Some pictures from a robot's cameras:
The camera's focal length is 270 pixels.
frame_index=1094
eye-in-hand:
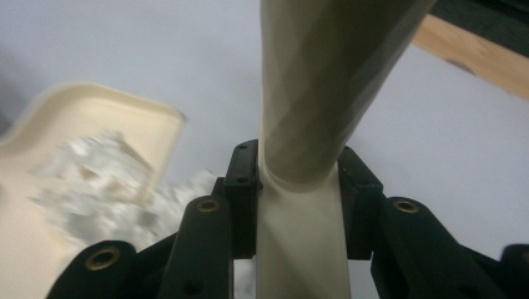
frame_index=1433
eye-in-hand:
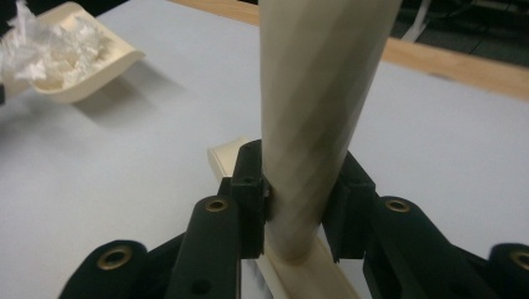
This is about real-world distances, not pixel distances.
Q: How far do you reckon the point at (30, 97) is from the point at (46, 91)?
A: 102 millimetres
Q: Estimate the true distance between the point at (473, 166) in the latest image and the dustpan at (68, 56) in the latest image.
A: 427 millimetres
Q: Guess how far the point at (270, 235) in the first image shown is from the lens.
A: 79 millimetres
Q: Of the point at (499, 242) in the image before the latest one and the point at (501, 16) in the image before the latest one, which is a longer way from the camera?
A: The point at (501, 16) in the image before the latest one
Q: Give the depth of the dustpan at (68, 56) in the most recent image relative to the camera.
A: 298 millimetres
